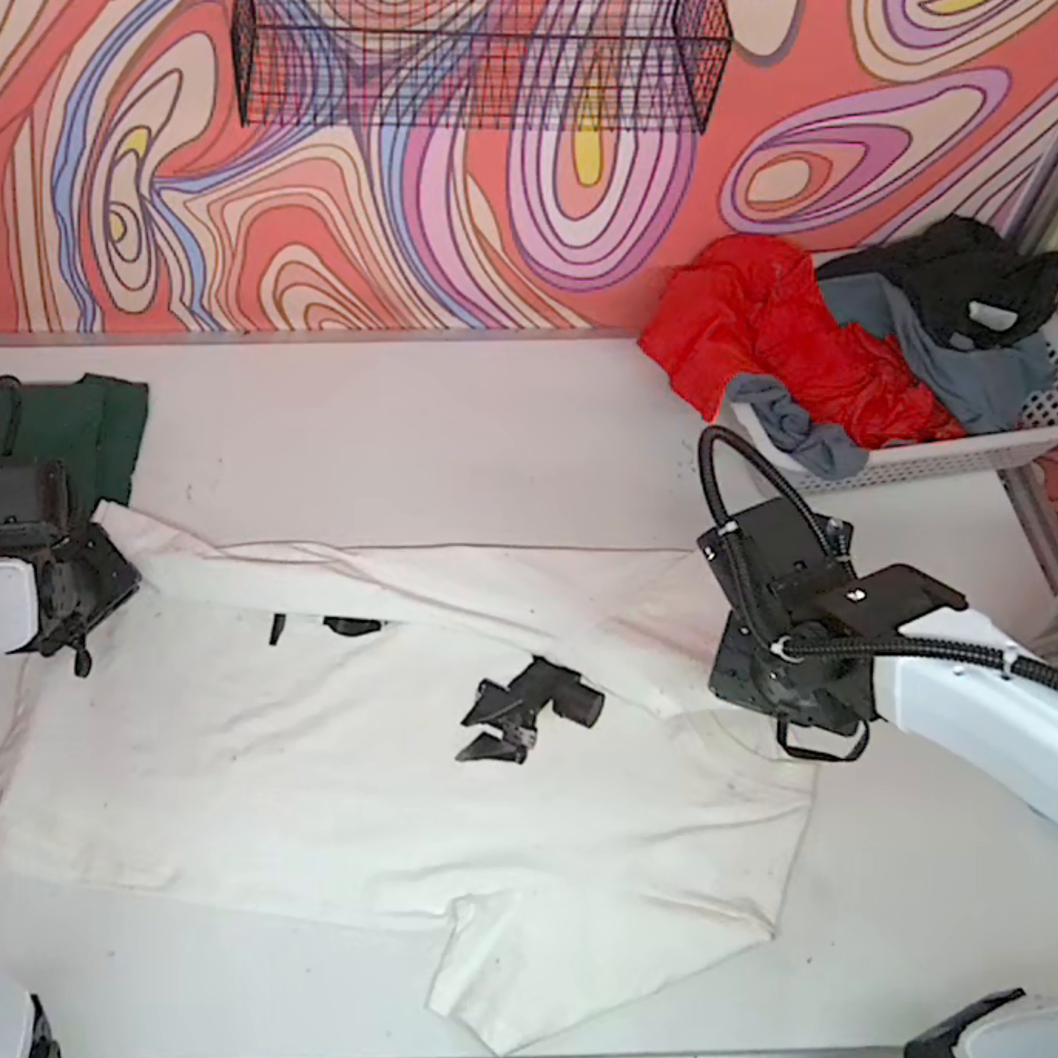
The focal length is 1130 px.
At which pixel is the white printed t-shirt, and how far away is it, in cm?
(494, 754), 92.7 cm
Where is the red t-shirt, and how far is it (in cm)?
(719, 313), 109.4 cm
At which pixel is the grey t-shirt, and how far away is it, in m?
(970, 381), 1.089 m
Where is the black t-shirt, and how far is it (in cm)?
(963, 270), 114.1 cm
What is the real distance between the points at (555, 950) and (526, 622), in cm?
27.2
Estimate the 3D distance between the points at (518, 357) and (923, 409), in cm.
41.4
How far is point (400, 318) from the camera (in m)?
1.28
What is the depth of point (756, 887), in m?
0.86
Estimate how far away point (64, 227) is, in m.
1.18
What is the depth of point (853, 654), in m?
0.62
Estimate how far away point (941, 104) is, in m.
1.09
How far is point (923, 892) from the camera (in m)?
0.85
